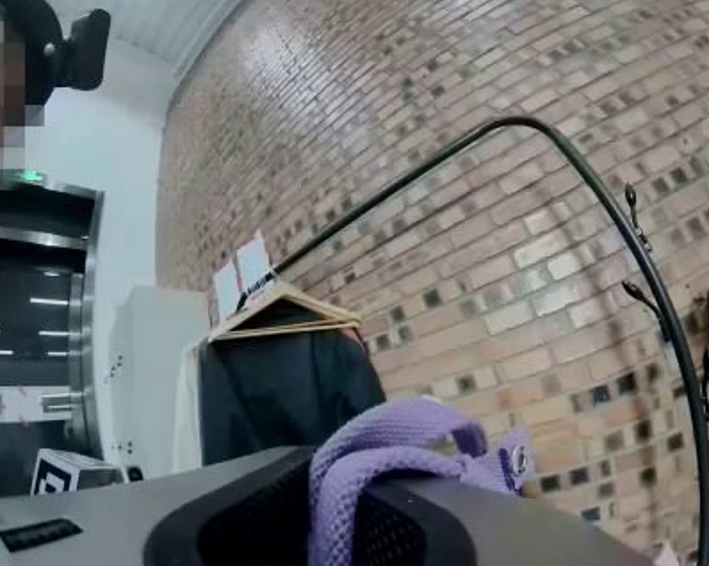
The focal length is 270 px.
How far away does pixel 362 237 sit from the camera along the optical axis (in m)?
0.971

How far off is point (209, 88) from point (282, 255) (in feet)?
7.583

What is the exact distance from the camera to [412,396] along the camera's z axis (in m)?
0.790

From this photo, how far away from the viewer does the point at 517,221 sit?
2.312 feet

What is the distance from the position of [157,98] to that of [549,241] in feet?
15.258

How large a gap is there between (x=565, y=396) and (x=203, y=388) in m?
0.925

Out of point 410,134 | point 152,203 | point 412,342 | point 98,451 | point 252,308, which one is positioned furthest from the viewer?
point 152,203

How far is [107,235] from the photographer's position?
5.927ft

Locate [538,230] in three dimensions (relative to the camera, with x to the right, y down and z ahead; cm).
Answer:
(50.3, -14.8, 67.1)

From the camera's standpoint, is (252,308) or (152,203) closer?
(252,308)

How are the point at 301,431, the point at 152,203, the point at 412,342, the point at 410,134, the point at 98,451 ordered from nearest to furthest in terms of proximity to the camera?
the point at 301,431
the point at 412,342
the point at 410,134
the point at 98,451
the point at 152,203

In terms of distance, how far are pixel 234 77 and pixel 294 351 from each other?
236.9 cm

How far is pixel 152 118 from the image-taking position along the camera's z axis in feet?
8.783

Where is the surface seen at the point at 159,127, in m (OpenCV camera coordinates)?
(-2.455, -2.099, 2.730)

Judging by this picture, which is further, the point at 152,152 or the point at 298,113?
the point at 152,152

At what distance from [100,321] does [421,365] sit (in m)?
2.247

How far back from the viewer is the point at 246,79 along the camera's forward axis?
5.603 feet

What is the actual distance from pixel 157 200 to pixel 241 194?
1693 mm

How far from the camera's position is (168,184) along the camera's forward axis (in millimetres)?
2215

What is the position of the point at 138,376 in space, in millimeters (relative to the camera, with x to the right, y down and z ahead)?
(-1000, 424, 968)

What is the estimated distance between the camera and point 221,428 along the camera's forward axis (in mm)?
527

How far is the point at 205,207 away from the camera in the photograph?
1673mm
